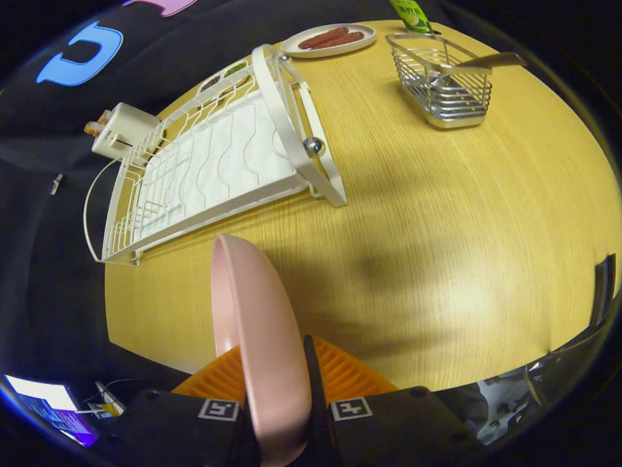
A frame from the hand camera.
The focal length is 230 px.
Input: how far away is the dish rack located at column 211, row 166 from the camera in this shot
A. 95.6 centimeters B. 54.6 centimeters C. 31.1 centimeters D. 17.8 centimeters
Output: C. 31.1 centimeters
Input: how far away is point column 455, row 265 from the camera in this shot
A. 16.1 centimeters B. 28.8 centimeters
Output: A. 16.1 centimeters
Input: how far away is the wooden table located at column 454, row 252 from the camera in this shot
A. 10.0 centimeters B. 16.4 centimeters
Output: B. 16.4 centimeters
Input: how far away is point column 161, row 281 from the camera in this shot
A. 22.2 centimeters B. 31.5 centimeters
Output: B. 31.5 centimeters
Input: how far away is point column 237, row 138 from the camera in this shot
A. 30.4 centimeters B. 60.4 centimeters
Output: A. 30.4 centimeters
